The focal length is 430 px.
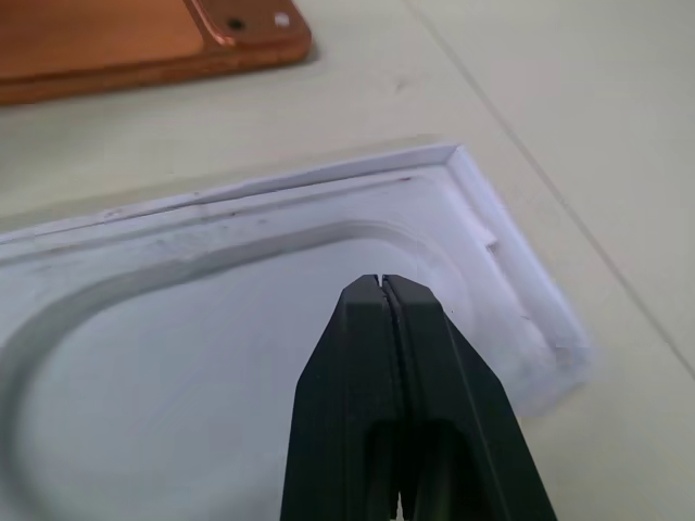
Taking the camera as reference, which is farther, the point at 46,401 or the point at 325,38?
the point at 325,38

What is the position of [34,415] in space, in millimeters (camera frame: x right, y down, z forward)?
(-70, 35, 96)

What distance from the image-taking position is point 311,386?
65 millimetres

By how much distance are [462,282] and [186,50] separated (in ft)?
0.438

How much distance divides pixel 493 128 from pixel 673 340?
11.2 centimetres

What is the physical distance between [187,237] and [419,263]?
0.073m

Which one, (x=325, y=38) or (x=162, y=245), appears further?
(x=325, y=38)

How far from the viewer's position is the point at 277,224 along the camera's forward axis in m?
0.132

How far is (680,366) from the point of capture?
0.151 m

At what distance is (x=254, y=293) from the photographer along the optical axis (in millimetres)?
121

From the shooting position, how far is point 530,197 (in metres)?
0.177

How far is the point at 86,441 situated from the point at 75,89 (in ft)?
0.377

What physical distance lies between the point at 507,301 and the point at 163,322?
10.7 centimetres

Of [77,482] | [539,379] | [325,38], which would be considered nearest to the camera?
[77,482]

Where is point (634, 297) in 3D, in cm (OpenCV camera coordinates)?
(11.3, 1.5, 16.3)

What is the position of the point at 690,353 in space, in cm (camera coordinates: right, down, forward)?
(12.8, 3.4, 15.6)

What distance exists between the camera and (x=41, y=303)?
0.104 m

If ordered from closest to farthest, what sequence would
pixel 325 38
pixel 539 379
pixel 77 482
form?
pixel 77 482 → pixel 539 379 → pixel 325 38

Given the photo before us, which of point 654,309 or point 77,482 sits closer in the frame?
point 77,482

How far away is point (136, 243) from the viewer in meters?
0.120

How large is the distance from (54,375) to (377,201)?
104 mm

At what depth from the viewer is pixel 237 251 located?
125 mm

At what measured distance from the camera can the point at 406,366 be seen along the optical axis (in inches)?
2.52
